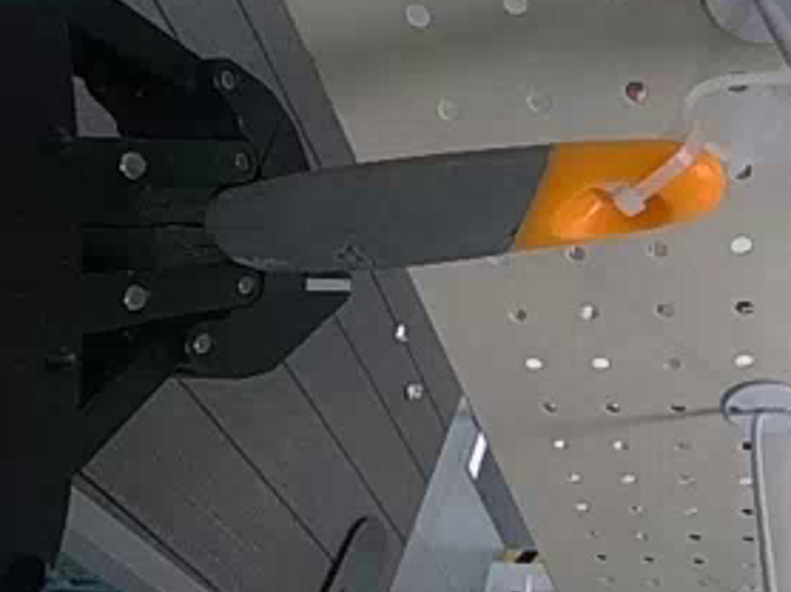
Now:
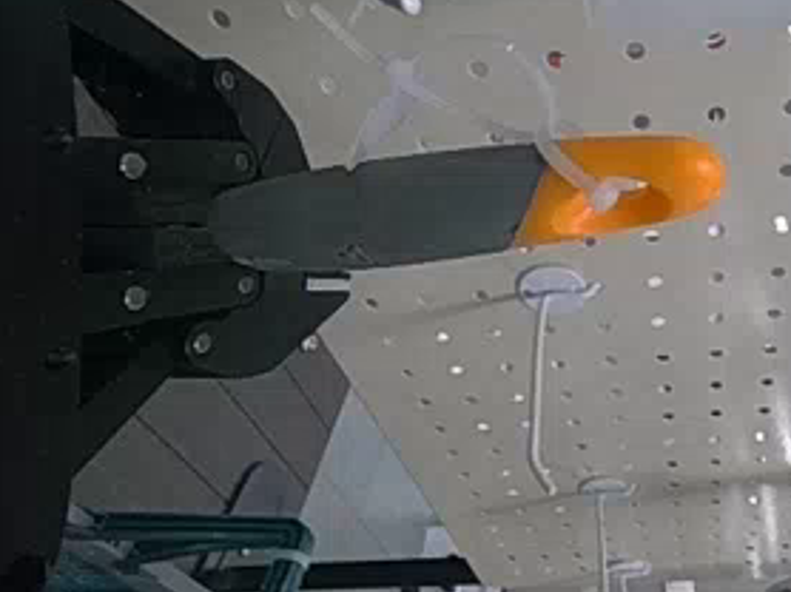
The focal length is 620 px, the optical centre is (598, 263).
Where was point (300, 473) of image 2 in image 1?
[398, 526]
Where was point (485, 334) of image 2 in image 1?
[671, 446]
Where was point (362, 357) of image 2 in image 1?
[525, 458]
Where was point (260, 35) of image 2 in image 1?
[490, 124]
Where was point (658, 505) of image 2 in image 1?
out of view
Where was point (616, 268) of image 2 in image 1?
out of view
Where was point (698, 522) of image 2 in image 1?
out of view
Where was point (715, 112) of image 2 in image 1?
out of view
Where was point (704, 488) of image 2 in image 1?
out of view
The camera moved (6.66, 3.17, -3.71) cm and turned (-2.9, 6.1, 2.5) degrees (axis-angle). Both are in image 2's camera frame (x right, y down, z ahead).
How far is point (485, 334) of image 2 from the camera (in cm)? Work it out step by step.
In image 1: (671, 446)
Lens distortion: small
Corrected for the turn = (671, 446) rotated by (2.9, -6.1, -2.5) degrees = (611, 409)
Parallax in x = 611 - 485 = 126 px
Pixels from centre = 611 - 598 = 13 px
Depth = (focal length · move right - pixels from centre · move ahead) / parallax = (620 · 6.66 - 13 · (-3.71)) / 126 = (4129.2 - (-48.23)) / 126 = 4177.43 / 126 = 33.2 cm
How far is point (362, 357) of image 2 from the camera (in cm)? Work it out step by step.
In image 1: (525, 458)
Lens distortion: small
Corrected for the turn = (525, 458) rotated by (2.9, -6.1, -2.5) degrees = (467, 432)
Parallax in x = 467 - 362 = 105 px
Pixels from centre = 467 - 598 = -131 px
Depth = (focal length · move right - pixels from centre · move ahead) / parallax = (620 · 6.66 - (-131) · (-3.71)) / 105 = (4129.2 - 486.01) / 105 = 3643.19 / 105 = 34.7 cm
